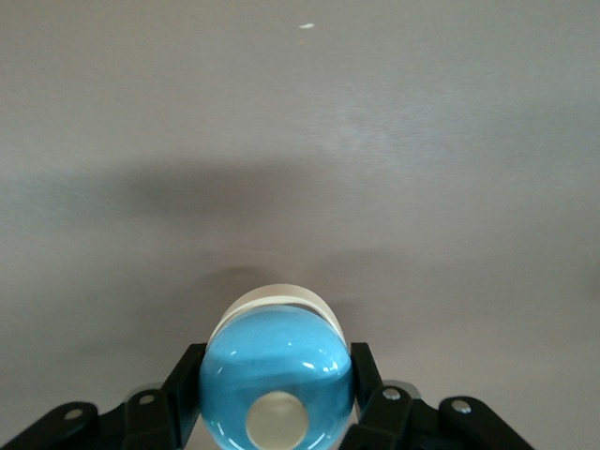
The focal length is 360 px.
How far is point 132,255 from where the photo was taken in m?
0.199

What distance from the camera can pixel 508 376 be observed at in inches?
8.71

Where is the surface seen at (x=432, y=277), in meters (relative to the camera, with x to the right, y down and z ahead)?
(0.075, 0.030, 0.209)

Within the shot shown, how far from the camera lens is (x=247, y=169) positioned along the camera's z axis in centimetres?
19.4

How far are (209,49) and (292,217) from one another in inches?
3.77

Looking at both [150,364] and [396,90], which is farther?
[150,364]

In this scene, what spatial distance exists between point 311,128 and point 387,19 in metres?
0.067

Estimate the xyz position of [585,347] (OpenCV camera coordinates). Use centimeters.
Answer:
(17.3, 7.4, 22.0)

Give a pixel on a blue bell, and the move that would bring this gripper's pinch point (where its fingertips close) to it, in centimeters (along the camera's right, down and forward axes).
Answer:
(277, 374), offset (0.3, -1.2, -4.7)

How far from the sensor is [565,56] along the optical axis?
0.624ft

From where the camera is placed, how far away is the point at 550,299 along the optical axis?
214 millimetres

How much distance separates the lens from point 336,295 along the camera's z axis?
208mm

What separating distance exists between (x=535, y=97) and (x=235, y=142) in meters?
0.163

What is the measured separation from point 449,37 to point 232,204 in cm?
14.3

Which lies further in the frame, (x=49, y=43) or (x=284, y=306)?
(x=49, y=43)

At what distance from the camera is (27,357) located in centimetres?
20.6

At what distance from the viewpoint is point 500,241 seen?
207 mm
